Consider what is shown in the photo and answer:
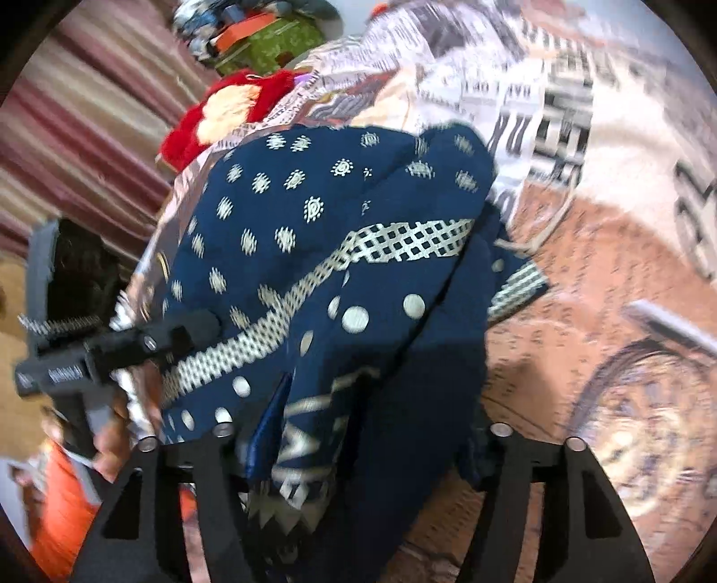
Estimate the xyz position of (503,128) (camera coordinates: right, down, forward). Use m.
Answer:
(0.113, -0.139, 0.167)

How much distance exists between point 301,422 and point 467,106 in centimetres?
25.5

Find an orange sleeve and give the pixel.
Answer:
(58,493)

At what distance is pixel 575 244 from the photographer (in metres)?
0.126

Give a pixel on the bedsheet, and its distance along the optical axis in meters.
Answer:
[559, 314], 0.120 meters

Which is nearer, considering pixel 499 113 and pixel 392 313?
pixel 392 313

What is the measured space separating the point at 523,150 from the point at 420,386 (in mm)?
194

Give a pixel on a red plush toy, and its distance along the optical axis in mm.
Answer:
(223, 112), 346 mm

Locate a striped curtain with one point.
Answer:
(90, 112)

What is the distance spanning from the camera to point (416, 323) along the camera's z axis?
82 millimetres

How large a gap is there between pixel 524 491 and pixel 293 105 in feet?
1.358

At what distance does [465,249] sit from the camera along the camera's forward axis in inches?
3.78

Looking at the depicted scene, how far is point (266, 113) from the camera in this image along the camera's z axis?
0.362m

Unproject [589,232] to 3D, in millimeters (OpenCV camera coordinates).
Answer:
(140, -43, 122)

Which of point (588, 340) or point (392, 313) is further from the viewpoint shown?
point (588, 340)

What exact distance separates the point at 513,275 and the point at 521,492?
0.112 metres

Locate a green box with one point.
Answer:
[278,40]

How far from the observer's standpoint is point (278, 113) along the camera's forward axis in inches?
11.87

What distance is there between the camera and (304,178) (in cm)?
12.0

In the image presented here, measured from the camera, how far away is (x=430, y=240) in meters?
0.090

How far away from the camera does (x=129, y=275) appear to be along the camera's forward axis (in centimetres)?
123.0

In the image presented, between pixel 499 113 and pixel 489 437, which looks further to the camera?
pixel 499 113
